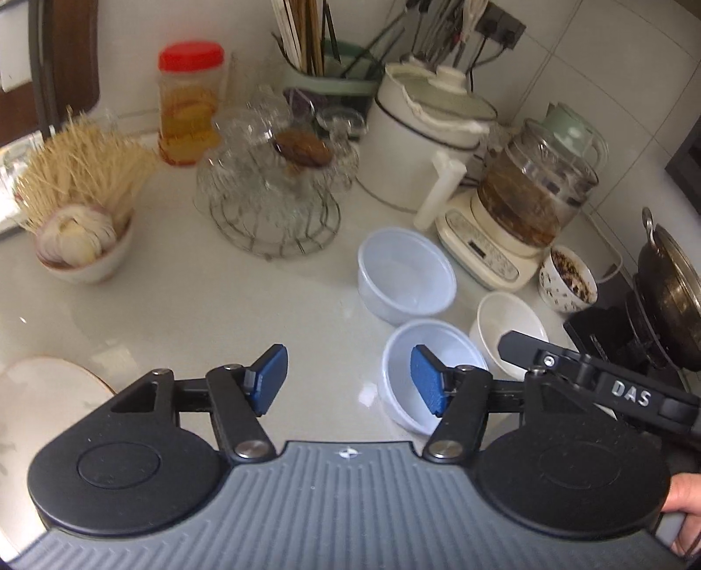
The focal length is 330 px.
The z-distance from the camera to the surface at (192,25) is 323 mm.
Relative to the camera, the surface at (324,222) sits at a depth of 414 mm.
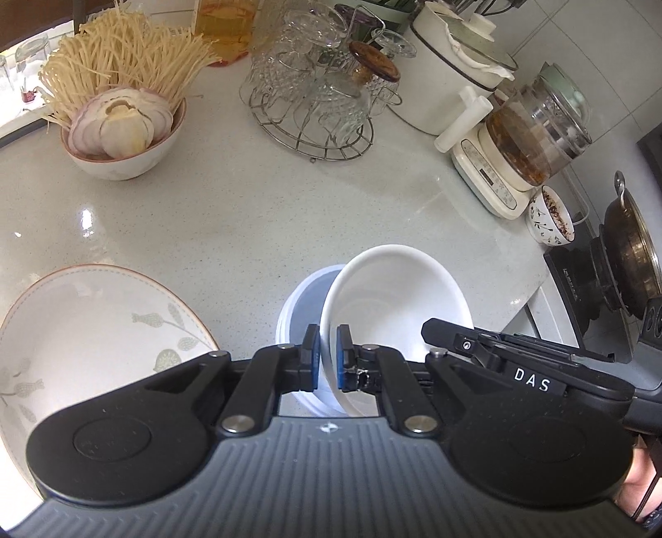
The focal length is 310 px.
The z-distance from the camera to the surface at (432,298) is 202 mm.
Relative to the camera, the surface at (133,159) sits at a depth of 187 mm.
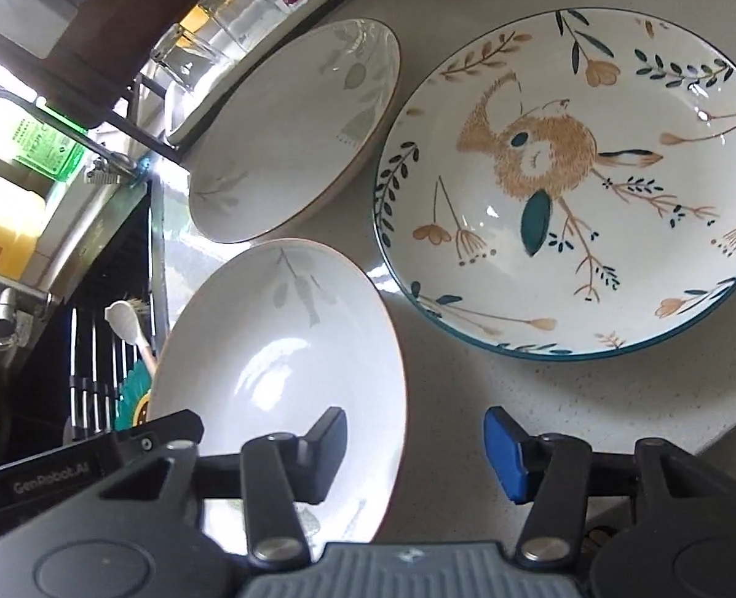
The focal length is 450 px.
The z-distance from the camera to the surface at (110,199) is 537 mm.
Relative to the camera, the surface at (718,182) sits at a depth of 140 mm.
